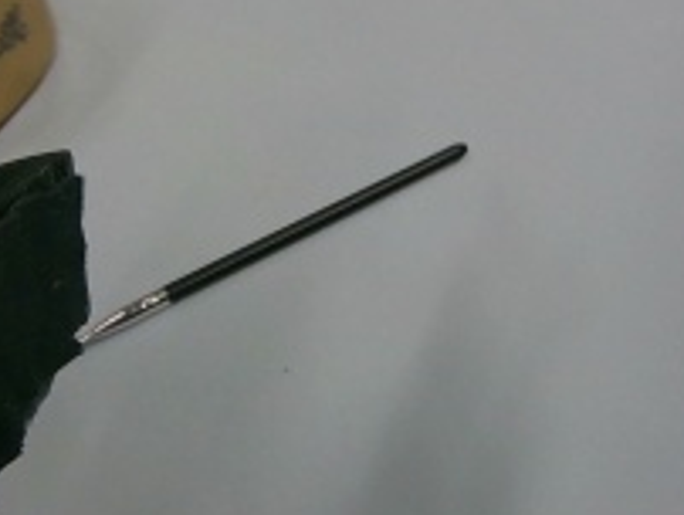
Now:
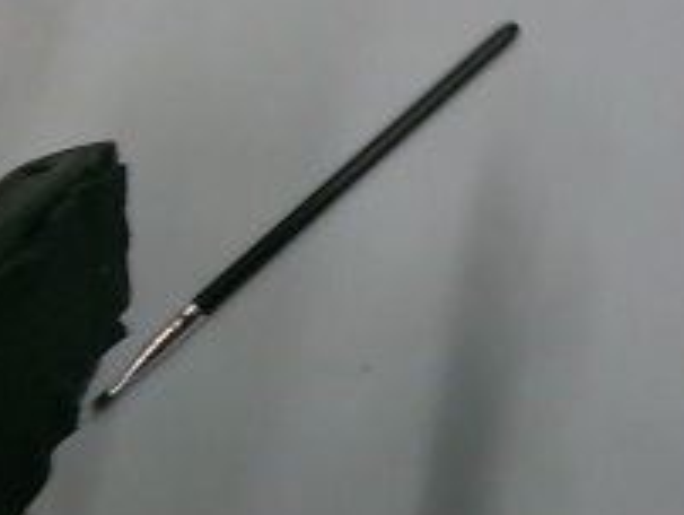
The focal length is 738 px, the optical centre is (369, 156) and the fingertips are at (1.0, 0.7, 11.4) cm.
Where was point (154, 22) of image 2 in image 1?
[193, 85]
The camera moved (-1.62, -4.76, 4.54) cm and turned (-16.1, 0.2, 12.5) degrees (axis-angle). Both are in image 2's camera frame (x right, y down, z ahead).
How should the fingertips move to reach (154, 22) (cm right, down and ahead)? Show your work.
In image 1: (193, 85)
Lens distortion: small
Corrected for the turn = (193, 85) rotated by (16.1, -0.2, -12.5) degrees = (144, -90)
Parallax in y = -90 − 22 = -112 px
Pixels from centre = -90 − 156 = -246 px
Depth = (focal length × move down − pixels from centre × move ahead) / parallax = (738 × (-4.76) − (-246) × 4.54) / (-112) = (-3512.88 − (-1116.84)) / (-112) = -2396.04 / (-112) = 21.4 cm
Right of the camera = (x − centre x) × depth / focal length = (154 − 369) × 21.4 / 738 = -6.2 cm
Down from the camera = (y − centre y) × depth / focal length = (22 − 156) × 21.4 / 738 = -3.9 cm
From the fingertips = (right, down, depth) − fingertips = (-6.2, -3.9, 21.4) − (1.0, 0.7, 11.4) = (-7.2, -4.6, 10.0) cm
Is that point where the fingertips would close? no
